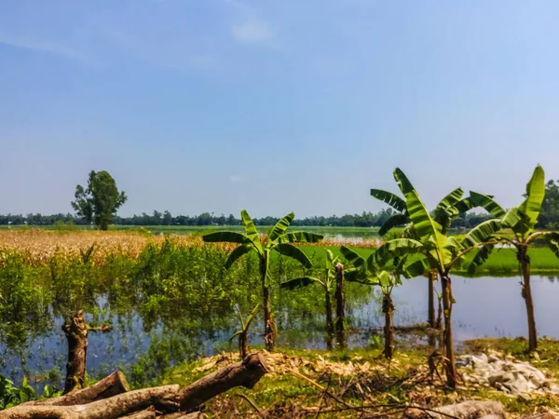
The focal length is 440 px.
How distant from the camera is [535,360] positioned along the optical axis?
27.4ft

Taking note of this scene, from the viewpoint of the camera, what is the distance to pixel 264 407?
5.75 m

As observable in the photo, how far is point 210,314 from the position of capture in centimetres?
1253

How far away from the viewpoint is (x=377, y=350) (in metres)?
9.06

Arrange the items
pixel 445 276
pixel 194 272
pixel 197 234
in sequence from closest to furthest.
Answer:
1. pixel 445 276
2. pixel 194 272
3. pixel 197 234

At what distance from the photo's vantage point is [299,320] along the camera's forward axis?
1241 cm

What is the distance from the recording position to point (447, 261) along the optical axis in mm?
6812

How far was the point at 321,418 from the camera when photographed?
5.08 metres

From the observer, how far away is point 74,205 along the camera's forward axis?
57.8 meters

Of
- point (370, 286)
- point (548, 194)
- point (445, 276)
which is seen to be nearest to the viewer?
point (445, 276)

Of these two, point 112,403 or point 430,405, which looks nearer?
point 112,403

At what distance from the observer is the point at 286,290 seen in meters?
15.2

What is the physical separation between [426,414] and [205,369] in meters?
4.64

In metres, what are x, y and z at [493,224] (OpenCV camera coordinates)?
(3.90, 0.28, 7.96)

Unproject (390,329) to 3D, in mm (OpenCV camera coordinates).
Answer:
(2126, 2286, 8328)

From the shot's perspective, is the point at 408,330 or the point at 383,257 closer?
the point at 383,257

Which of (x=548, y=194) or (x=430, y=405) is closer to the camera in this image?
(x=430, y=405)

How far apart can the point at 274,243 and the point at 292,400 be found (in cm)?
402

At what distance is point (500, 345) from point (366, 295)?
21.4 ft

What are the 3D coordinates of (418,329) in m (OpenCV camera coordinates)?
(3.75, 3.22, 11.73)

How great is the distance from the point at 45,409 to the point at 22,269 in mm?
11148

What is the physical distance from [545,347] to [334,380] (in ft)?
17.5

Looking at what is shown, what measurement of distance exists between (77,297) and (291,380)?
9.22 metres
